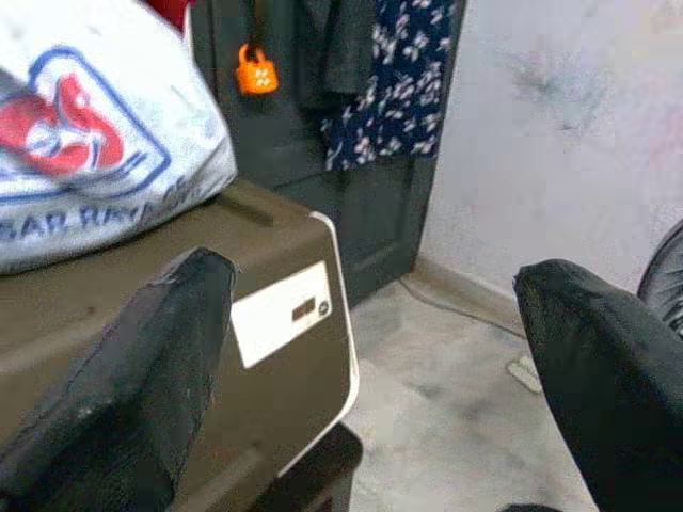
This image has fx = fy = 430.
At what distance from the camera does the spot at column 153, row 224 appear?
About 375 millimetres.
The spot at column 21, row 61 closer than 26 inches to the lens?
Yes.
